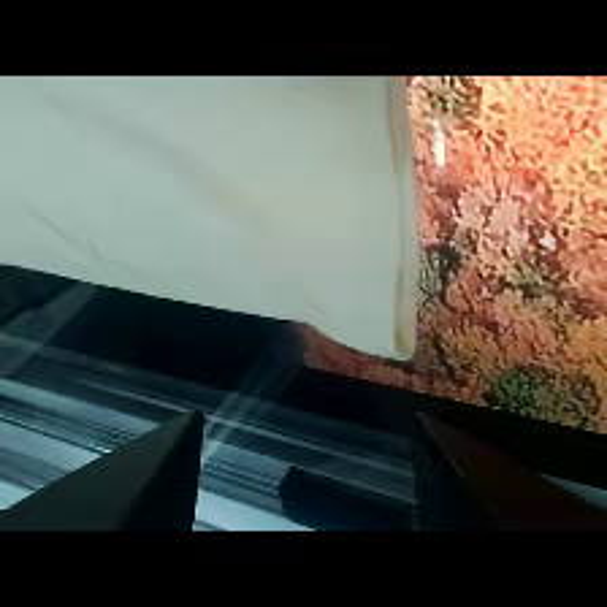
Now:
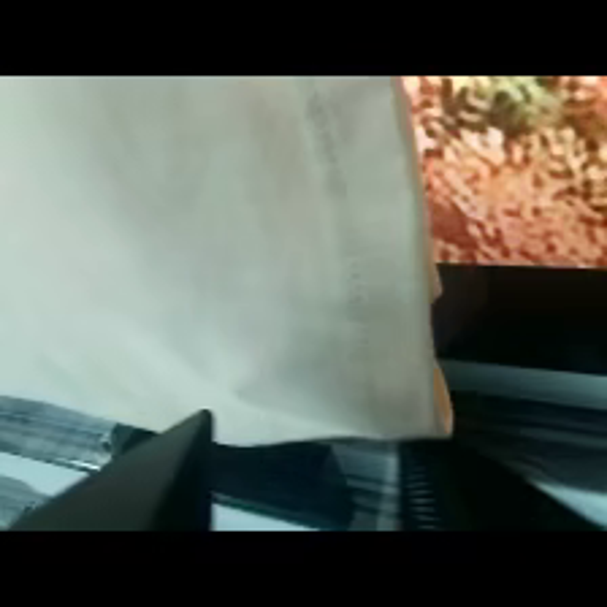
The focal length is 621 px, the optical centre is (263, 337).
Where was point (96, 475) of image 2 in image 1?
on the gripper
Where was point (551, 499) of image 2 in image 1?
on the gripper
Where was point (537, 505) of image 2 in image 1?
on the gripper
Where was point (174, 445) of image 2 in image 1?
on the gripper
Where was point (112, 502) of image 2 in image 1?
on the gripper
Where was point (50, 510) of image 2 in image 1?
on the gripper
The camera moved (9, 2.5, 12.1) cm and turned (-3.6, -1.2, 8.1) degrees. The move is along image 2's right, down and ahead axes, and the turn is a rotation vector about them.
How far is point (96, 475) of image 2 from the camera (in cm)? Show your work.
Match in image 1: it moves with the camera, so can't triangulate
Estimated depth ≈ 12.0 cm
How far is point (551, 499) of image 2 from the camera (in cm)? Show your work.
Match in image 1: it moves with the camera, so can't triangulate
Estimated depth ≈ 11.1 cm
